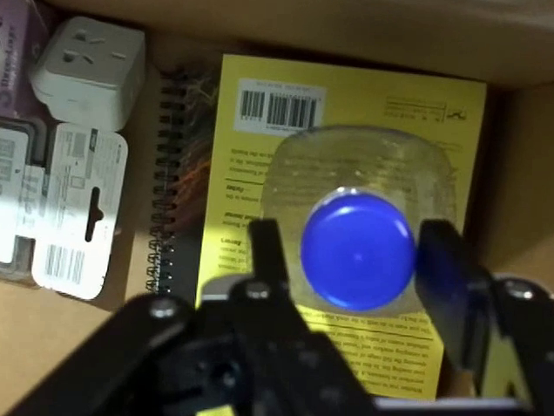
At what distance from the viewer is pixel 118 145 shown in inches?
14.23

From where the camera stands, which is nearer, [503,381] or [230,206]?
[503,381]

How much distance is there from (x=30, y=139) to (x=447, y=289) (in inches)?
11.21

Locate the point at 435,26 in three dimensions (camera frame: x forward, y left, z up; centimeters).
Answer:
(21.4, -5.2, 6.0)

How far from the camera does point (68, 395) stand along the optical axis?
9.4 centimetres

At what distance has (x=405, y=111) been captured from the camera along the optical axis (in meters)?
0.34

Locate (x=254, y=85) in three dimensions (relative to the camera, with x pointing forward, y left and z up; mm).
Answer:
(343, 12, 66)

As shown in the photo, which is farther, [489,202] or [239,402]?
[489,202]

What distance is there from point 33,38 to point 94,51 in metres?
0.03

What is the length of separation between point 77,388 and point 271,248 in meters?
0.07

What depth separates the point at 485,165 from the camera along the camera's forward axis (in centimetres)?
37.8

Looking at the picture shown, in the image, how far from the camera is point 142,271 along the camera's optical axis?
389 mm

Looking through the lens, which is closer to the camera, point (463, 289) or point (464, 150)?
point (463, 289)

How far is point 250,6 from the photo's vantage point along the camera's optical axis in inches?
9.46

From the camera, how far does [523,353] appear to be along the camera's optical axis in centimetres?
10.2

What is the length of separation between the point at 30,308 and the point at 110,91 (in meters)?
0.16

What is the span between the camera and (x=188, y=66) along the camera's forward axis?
0.37 m
